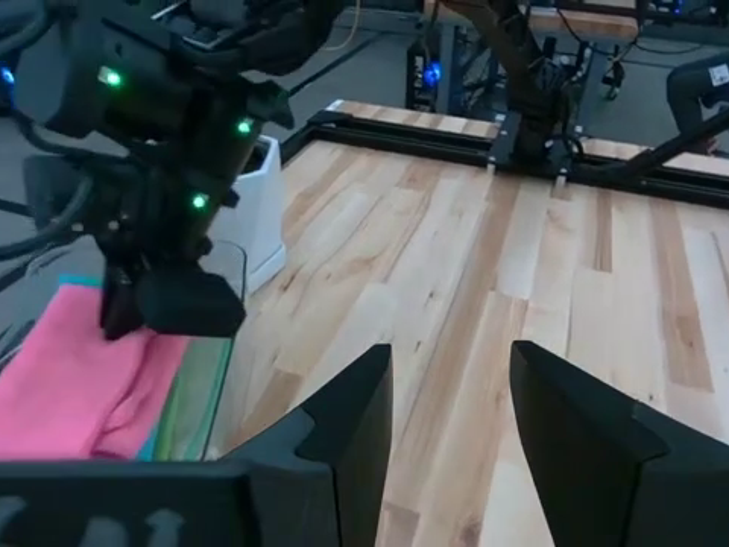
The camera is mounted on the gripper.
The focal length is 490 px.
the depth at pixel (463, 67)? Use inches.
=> Roughly 97.4in from the viewpoint.
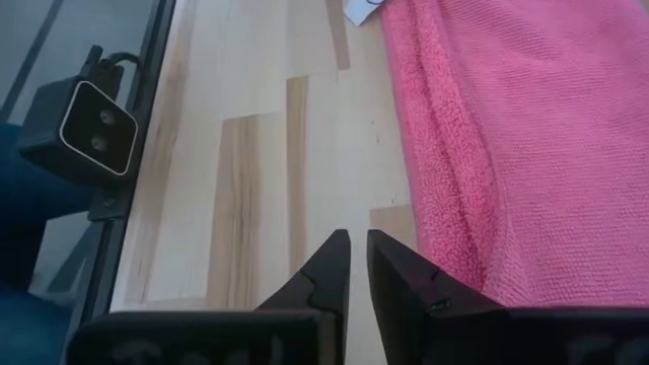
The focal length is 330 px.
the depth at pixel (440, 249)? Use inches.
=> Roughly 6.1in from the viewpoint.
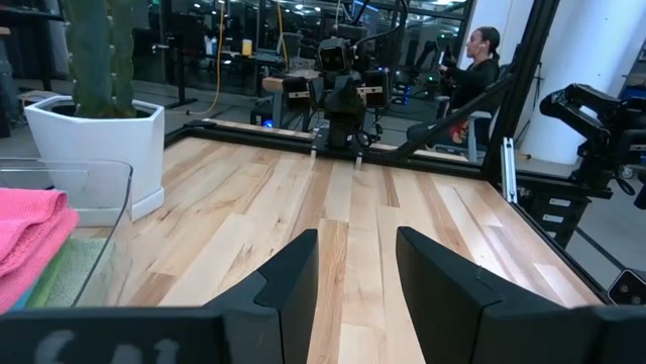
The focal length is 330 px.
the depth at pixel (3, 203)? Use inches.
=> Roughly 10.9in from the viewpoint.
